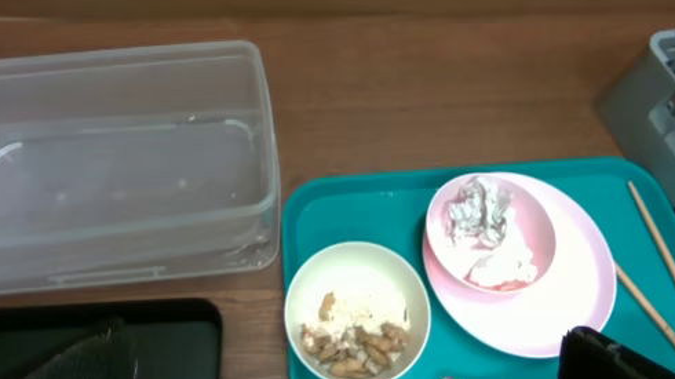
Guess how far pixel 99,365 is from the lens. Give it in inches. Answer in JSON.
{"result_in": 3.3}
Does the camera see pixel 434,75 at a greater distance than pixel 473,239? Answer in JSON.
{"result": true}
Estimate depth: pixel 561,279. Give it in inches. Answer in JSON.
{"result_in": 16.9}
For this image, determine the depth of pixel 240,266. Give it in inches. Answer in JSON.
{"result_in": 16.8}
